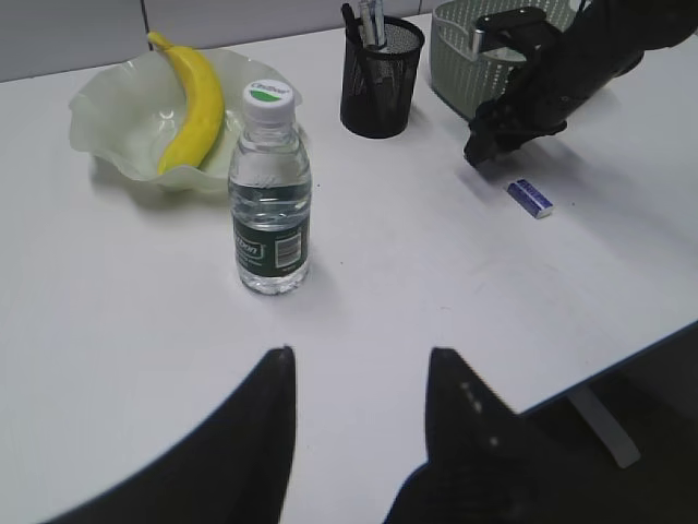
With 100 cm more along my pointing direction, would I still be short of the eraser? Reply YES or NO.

NO.

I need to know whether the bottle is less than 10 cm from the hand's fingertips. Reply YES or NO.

NO.

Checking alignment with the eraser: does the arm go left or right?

For the eraser, it's right.

